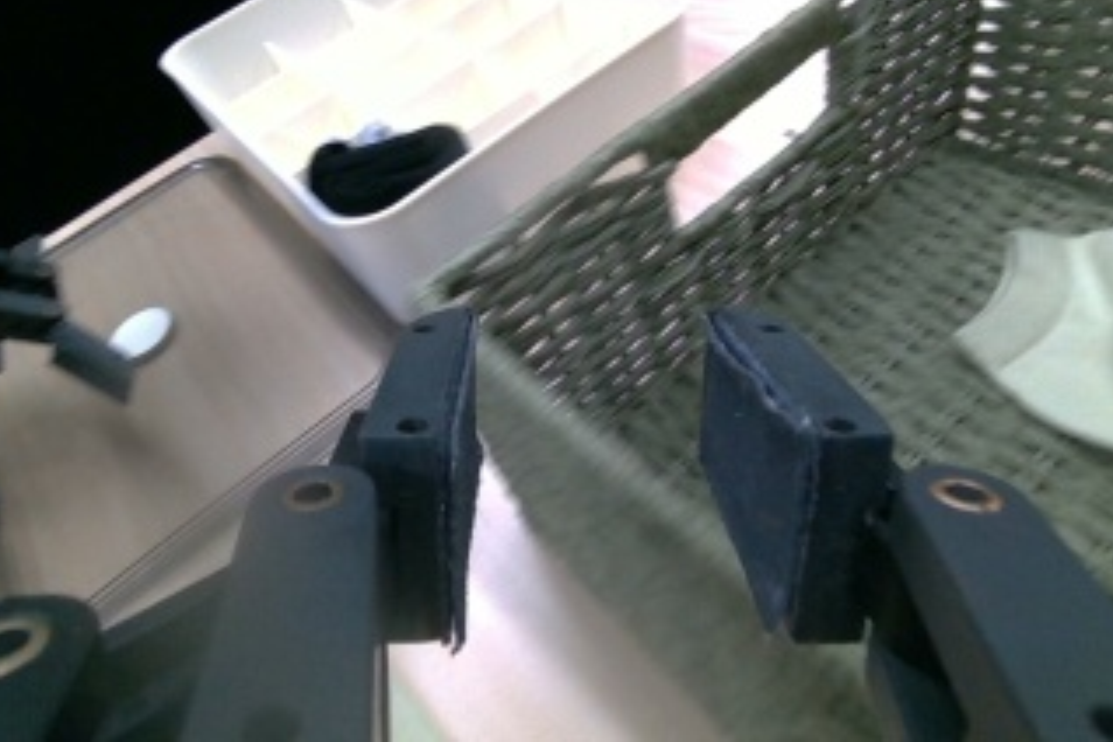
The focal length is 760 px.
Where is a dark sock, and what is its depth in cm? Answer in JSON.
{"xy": [386, 166], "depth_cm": 31.0}
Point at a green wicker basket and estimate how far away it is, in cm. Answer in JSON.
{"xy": [624, 232], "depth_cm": 23.0}
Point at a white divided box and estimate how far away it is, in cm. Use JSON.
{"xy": [432, 43], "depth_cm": 47.6}
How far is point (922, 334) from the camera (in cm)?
27.5
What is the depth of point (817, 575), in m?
0.073
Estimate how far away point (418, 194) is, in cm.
29.6
